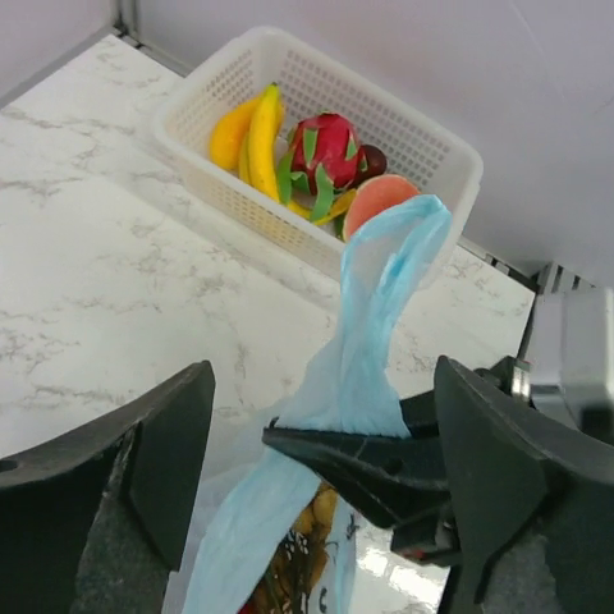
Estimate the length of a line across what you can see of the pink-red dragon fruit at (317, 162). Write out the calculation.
Actual size ~ 8.8 cm
Edges: (288, 142), (349, 184)
Size in pixels = sqrt((349 - 288)**2 + (184 - 142)**2) = 74 px
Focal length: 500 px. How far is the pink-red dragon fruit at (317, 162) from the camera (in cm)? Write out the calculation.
Depth = focal length * actual size / size in pixels = 500 * 8.8 / 74 = 59.5 cm
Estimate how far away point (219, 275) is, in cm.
58.1
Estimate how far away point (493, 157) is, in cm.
66.0
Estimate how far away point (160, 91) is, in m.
0.674
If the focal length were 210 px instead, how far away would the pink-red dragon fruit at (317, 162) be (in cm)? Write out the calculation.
Depth = focal length * actual size / size in pixels = 210 * 8.8 / 74 = 25.0 cm
